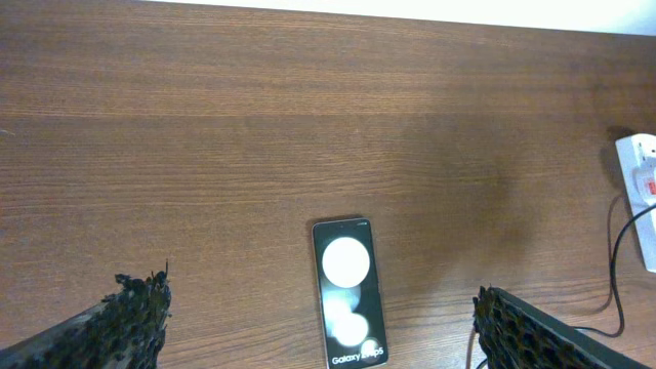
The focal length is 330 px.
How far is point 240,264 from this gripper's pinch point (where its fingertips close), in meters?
0.290

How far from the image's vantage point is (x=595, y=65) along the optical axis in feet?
1.808

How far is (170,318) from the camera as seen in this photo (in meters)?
0.339

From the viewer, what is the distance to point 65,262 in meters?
0.327

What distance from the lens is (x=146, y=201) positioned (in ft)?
1.166

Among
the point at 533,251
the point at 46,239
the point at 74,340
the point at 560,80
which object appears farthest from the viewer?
the point at 560,80

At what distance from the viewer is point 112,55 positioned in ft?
1.237

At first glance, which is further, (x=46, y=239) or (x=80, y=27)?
(x=80, y=27)

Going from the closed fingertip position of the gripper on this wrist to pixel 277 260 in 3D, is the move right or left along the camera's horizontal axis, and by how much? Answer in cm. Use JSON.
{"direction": "left", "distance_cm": 5.7}

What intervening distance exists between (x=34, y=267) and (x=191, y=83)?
246 millimetres

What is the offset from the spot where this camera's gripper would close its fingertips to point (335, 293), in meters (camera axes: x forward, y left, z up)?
(0.281, -0.009, -0.089)

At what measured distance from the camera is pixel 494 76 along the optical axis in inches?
19.57

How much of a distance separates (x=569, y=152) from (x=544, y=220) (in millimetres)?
123

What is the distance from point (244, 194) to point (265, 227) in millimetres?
45

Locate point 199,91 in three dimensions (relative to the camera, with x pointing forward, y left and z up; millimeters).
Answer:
(391, 152, 110)

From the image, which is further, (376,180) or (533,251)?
(533,251)

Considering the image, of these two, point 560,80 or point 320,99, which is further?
point 560,80

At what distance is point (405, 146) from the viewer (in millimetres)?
439

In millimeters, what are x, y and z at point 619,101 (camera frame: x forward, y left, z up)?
(547, -484, 138)

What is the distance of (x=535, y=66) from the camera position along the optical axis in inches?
20.50

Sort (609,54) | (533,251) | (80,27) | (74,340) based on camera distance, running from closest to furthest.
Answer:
(74,340) → (80,27) → (533,251) → (609,54)

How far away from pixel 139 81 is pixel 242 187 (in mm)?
169

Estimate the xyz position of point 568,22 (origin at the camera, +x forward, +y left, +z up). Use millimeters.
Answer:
(537, -391, 266)

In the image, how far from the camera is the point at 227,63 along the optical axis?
1.333ft

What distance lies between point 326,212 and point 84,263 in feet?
0.839

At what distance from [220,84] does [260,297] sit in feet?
0.829

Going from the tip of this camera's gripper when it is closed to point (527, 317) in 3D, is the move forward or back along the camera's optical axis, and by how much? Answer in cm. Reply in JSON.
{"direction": "back", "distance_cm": 1.7}
